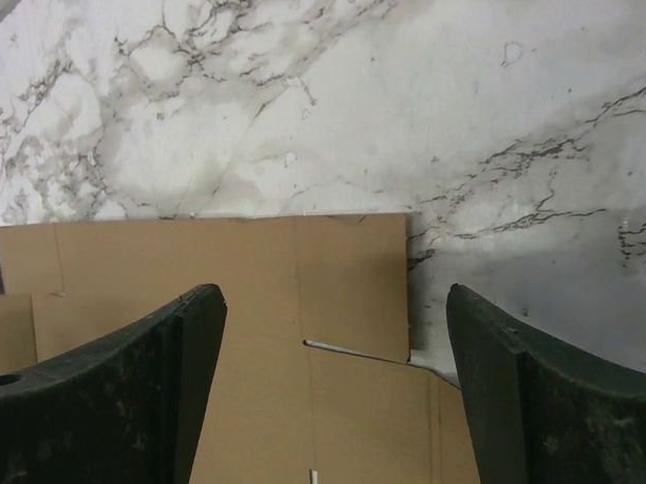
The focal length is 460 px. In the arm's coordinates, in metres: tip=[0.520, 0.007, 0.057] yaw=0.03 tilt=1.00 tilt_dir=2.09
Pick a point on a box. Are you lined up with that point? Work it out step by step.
Box: pixel (216, 264)
Going straight down, the gripper lands at: (392, 280)
Offset right in the image ~ -0.109 m
Offset up in the image ~ 0.000 m
Image right, in the arm's axes = (cos(yaw), sin(yaw)) = (cos(0.03), sin(0.03)) = (1.000, 0.030)
Image up, in the arm's axes = (-sin(yaw), cos(yaw)) = (-0.030, 1.000)
Move = offset right * image right + offset up * image up = -0.109 * (1.000, 0.030) + 0.000 * (-0.030, 1.000) = (-0.109, -0.003) m
Target = tip + move = (0.520, 0.007) + (-0.109, -0.003) = (0.411, 0.004) m
Length of the move = sqrt((-0.109)**2 + (-0.003)**2) = 0.109 m
Lined up (within 0.02 m)? 0.109 >= 0.02, so no
